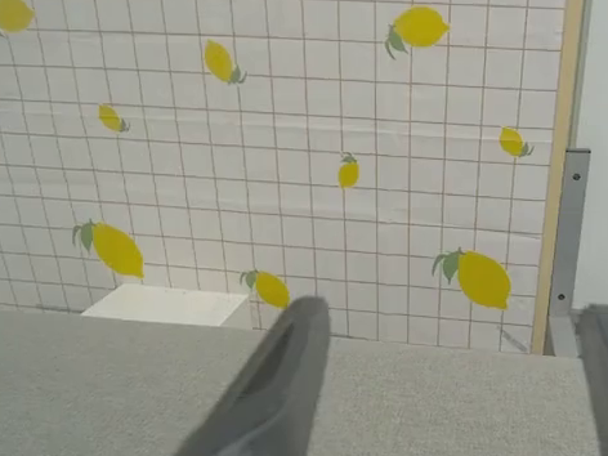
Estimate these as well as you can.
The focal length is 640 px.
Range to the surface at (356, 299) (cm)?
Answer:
99.9 cm
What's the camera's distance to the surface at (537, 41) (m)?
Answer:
0.794 m
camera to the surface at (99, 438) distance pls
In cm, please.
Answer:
36.7 cm
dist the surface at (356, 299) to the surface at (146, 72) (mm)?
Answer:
450 mm
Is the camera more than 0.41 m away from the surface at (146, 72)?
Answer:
yes
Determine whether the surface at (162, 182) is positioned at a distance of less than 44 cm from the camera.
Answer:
no
